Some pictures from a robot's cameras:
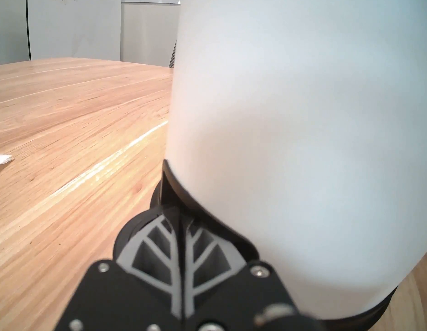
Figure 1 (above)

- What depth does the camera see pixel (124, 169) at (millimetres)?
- 188 millimeters.
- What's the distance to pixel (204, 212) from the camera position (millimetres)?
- 96 millimeters.
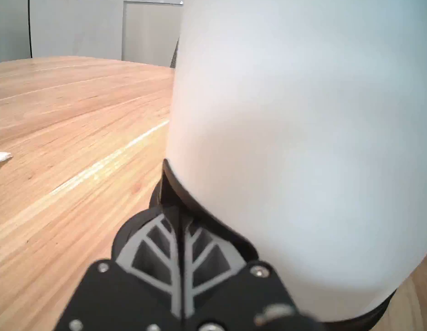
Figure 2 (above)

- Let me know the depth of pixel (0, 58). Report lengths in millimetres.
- 1384 millimeters.
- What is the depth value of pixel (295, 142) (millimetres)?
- 70 millimeters.
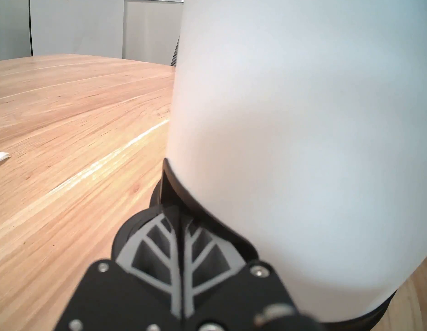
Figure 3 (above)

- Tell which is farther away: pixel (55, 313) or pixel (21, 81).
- Pixel (21, 81).
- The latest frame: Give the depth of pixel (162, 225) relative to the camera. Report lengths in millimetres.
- 94 millimeters.
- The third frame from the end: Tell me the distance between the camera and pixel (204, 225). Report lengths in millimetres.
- 96 millimeters.
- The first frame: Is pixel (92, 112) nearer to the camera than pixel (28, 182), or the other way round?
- Pixel (28, 182).
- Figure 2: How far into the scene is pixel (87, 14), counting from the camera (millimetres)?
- 1849 millimeters.
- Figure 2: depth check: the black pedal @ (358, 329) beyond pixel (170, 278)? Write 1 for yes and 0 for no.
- 1
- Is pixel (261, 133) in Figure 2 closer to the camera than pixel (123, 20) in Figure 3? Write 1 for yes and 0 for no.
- 1
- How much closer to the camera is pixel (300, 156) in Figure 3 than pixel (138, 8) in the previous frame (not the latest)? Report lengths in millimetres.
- 2336 millimeters.
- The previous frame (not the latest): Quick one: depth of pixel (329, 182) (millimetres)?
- 68 millimeters.
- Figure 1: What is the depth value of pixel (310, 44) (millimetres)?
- 60 millimeters.
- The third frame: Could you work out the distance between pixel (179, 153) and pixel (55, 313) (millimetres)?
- 91 millimeters.
